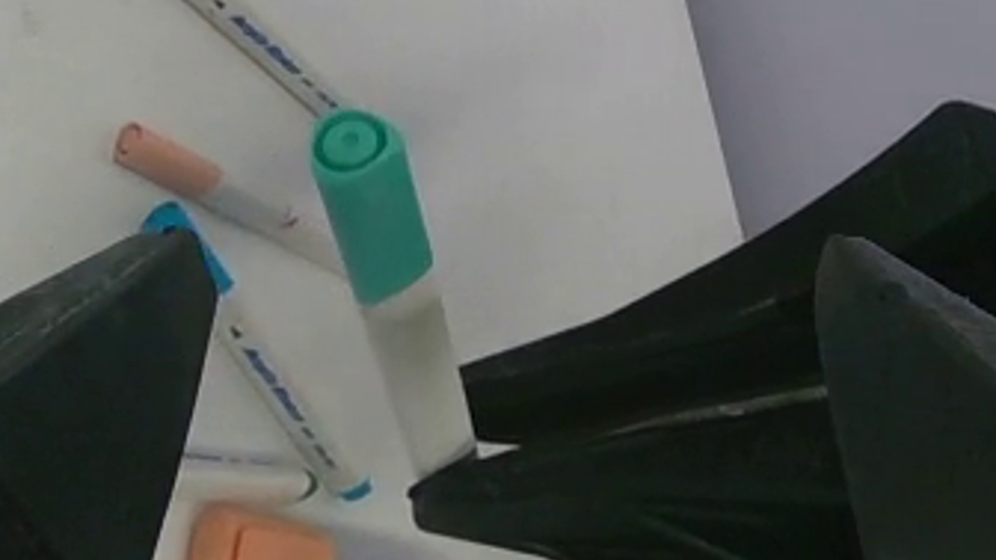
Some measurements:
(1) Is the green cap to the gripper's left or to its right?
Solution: left
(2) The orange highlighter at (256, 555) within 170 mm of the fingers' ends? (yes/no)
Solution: no
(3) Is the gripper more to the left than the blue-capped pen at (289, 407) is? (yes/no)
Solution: no
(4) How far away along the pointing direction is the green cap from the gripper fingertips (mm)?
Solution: about 6 mm
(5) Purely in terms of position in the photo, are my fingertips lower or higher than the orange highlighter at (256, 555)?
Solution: higher
